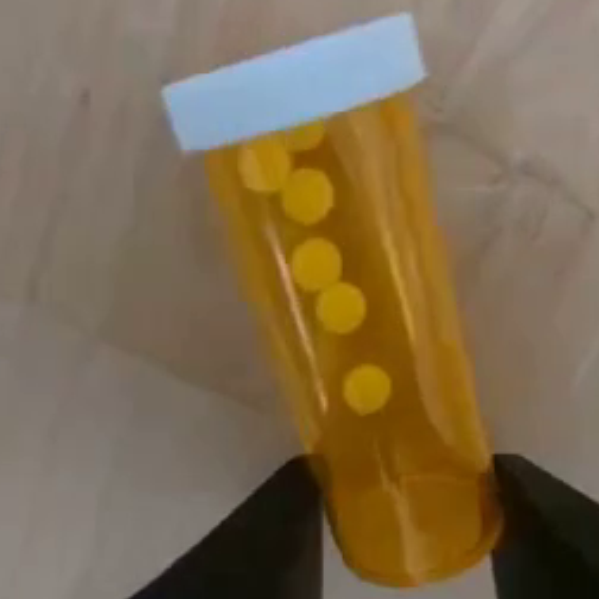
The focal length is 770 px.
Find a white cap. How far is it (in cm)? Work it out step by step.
Location: (348, 67)
Edges: (171, 124), (416, 47)
Span in pixels = √((416 − 171)² + (124 − 47)²) = 257 px
Real span ≈ 2.5 cm
Depth = focal length × real span / span in pixels = 770 × 2.5 / 257 = 7.5 cm
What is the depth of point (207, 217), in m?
0.097
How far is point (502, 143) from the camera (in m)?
0.097
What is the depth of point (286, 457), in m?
0.109
